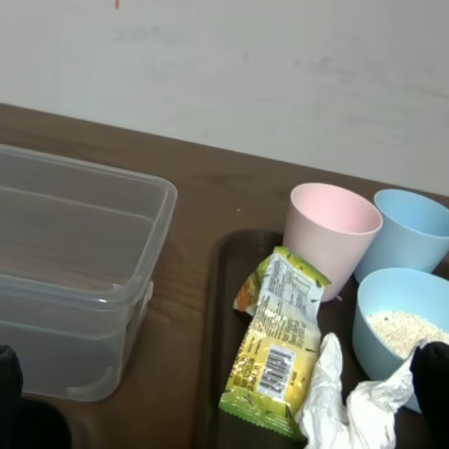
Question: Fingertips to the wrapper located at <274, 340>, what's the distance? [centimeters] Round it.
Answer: Approx. 19 cm

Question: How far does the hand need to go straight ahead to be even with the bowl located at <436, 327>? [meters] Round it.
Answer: Approx. 0.20 m

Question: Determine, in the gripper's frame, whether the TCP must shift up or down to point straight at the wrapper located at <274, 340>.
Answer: Down

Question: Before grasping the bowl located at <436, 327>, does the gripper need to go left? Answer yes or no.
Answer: No

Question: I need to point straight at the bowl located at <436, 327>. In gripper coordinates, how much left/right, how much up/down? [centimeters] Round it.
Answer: Right 18 cm, down 16 cm

